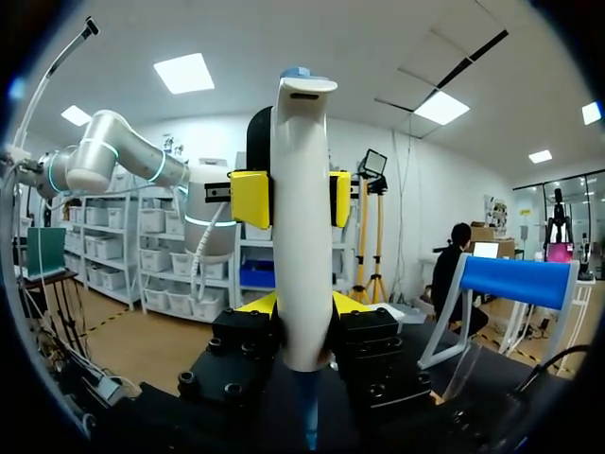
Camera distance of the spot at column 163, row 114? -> 6.7 ft or so.
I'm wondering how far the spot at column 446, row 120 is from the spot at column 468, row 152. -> The distance is about 4.8 ft.
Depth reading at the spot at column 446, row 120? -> Maybe 6.5 ft.
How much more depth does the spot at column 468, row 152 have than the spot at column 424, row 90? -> The gap is 4.0 ft.
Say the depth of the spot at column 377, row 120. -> I'd estimate 8.0 ft.
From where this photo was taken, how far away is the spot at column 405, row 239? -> The spot at column 405, row 239 sits about 8.4 ft away.
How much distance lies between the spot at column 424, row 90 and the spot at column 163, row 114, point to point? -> Roughly 11.3 ft in a straight line.
